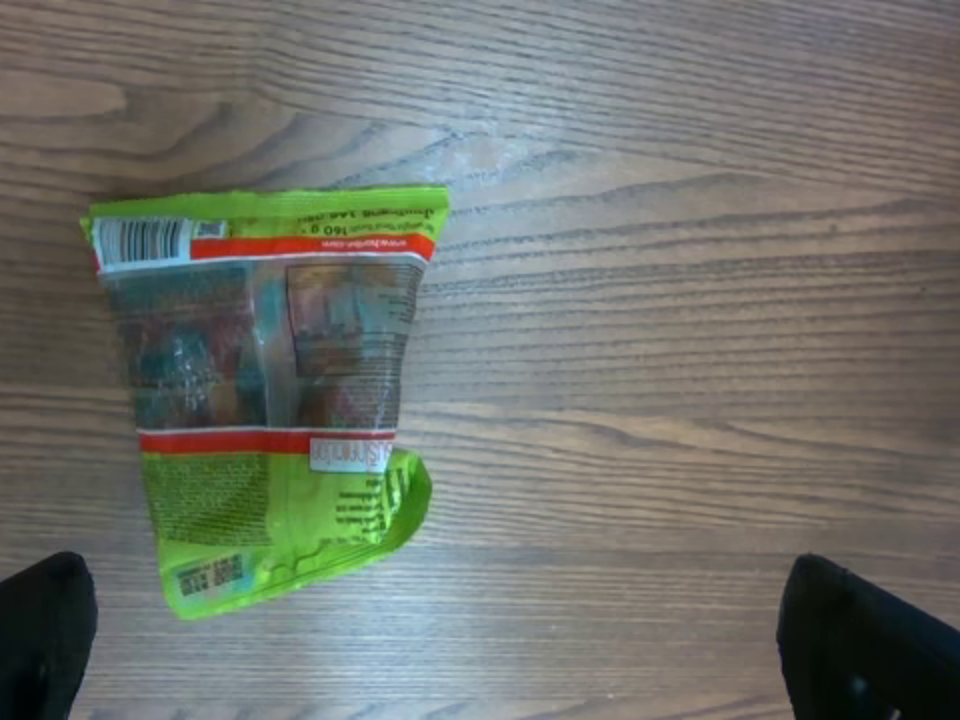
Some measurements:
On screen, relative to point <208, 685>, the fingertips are higher.
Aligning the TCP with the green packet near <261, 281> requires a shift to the left.
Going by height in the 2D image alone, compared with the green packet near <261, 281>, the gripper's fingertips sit lower.
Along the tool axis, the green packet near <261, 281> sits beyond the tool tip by 0.162 m.
